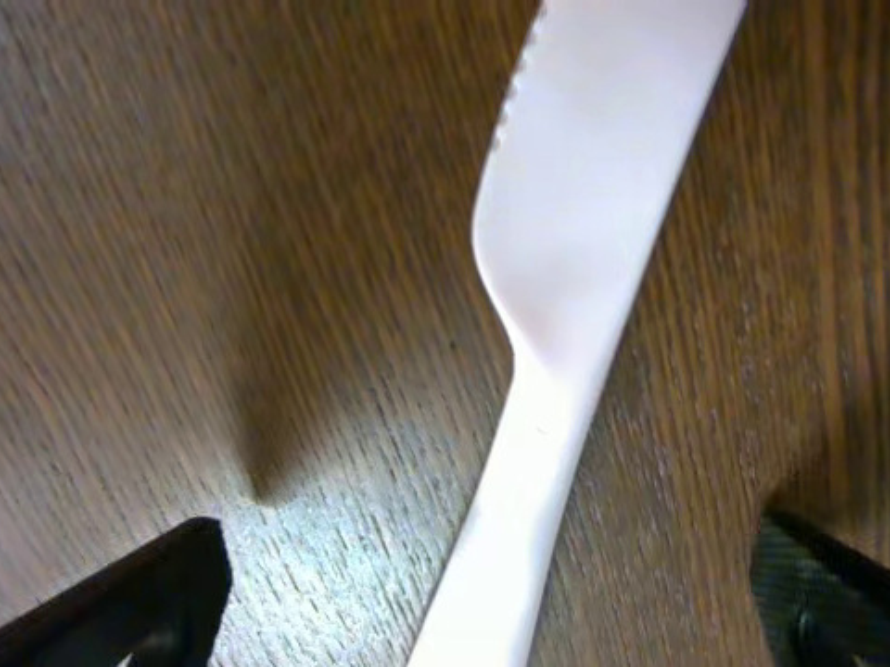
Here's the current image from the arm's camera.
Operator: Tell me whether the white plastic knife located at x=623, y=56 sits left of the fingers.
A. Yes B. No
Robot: B. No
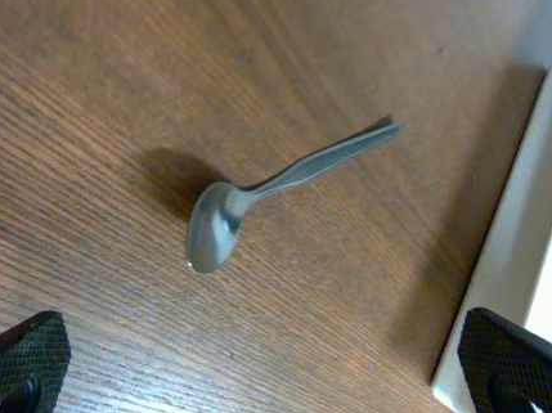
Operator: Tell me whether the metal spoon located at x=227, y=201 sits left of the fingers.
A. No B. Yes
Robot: B. Yes
